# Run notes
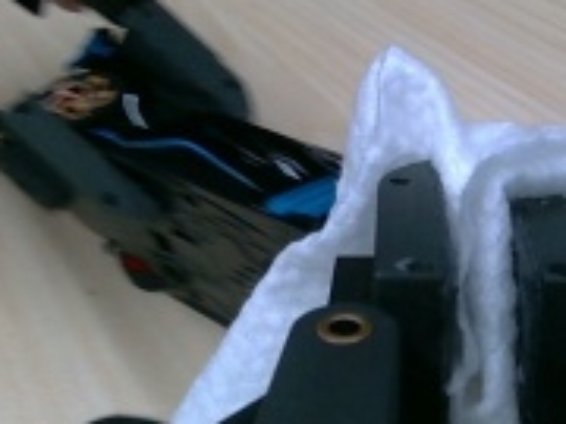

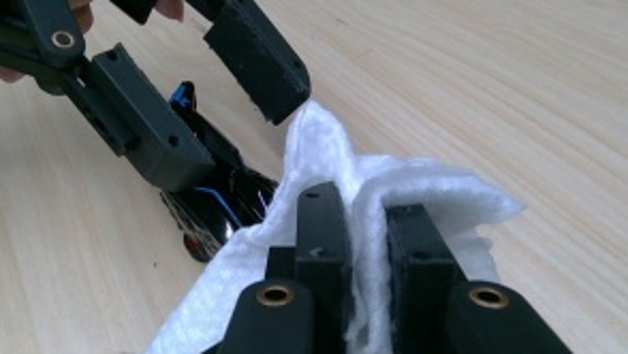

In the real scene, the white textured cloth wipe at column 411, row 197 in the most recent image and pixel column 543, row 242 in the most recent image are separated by 12.6 centimeters, point to point.
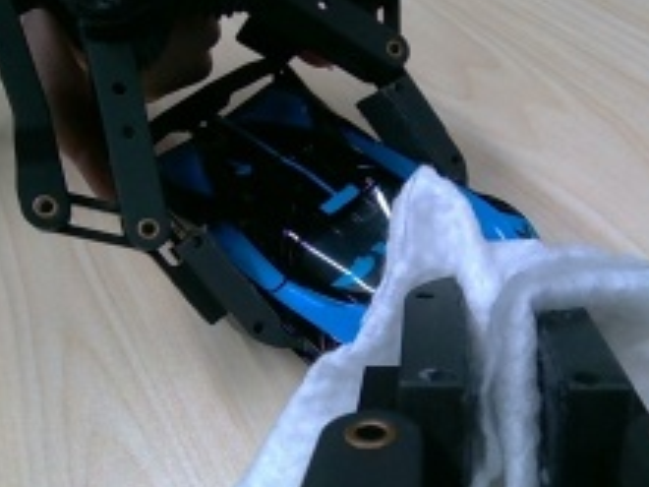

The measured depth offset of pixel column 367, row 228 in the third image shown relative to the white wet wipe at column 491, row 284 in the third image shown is 8.3 centimeters.
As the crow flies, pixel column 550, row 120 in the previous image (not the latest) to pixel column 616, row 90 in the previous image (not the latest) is 4.8 centimeters.
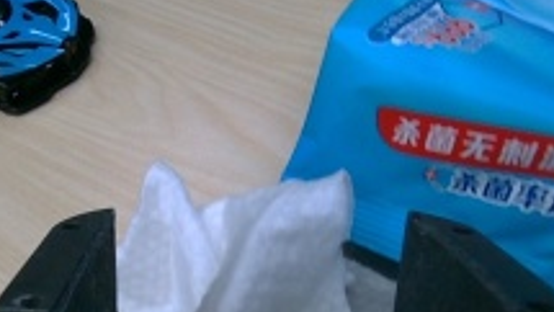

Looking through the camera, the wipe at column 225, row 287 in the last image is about 11.7 centimeters away.
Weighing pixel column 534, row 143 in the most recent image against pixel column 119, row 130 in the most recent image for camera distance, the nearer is pixel column 534, row 143 in the most recent image.
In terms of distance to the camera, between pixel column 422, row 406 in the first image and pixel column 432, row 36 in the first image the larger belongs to pixel column 432, row 36 in the first image.
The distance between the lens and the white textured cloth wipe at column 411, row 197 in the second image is 9.5 centimeters.
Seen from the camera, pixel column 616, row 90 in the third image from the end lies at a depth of 25.7 centimeters.
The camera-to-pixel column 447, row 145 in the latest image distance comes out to 13.8 centimeters.
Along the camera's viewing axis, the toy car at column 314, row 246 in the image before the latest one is 17.7 centimeters out.
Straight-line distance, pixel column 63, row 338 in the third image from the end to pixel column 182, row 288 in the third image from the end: 4.9 centimeters.
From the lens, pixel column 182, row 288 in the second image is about 19.0 centimeters away.
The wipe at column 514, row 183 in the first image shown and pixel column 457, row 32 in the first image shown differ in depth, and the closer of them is the wipe at column 514, row 183 in the first image shown.
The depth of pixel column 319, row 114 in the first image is 25.2 centimeters.
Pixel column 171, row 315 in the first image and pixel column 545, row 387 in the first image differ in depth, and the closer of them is pixel column 545, row 387 in the first image.
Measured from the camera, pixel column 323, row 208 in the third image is 18.2 centimeters away.
